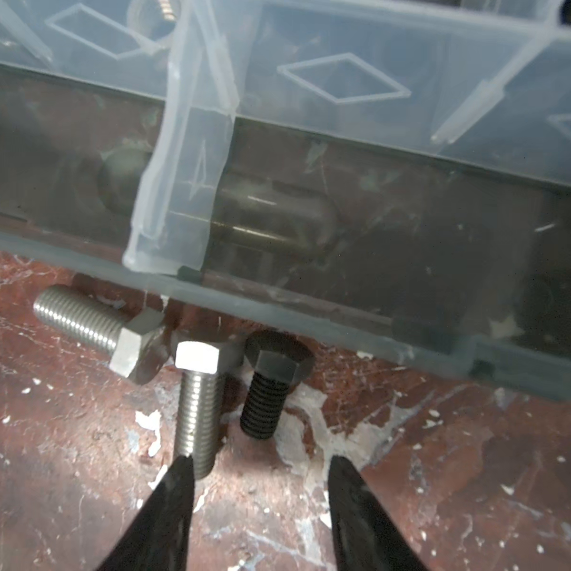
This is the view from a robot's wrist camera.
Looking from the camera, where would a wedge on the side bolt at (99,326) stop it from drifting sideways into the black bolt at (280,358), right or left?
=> Right.
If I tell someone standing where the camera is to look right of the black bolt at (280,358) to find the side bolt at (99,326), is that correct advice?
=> No.
